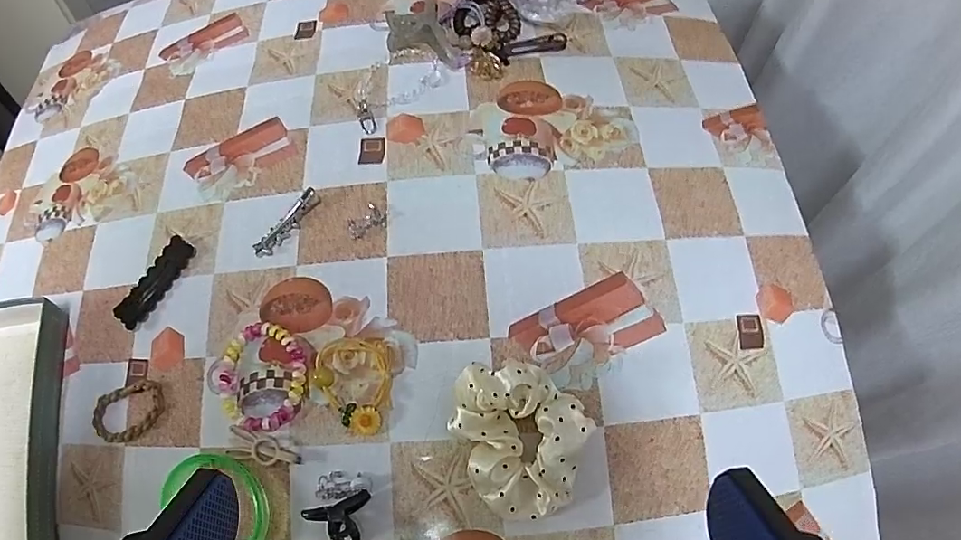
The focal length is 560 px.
true width of the cream scrunchie: 0.075 m
the black hair clip seen at x=160, y=276 distance from viewpoint: 0.378 m
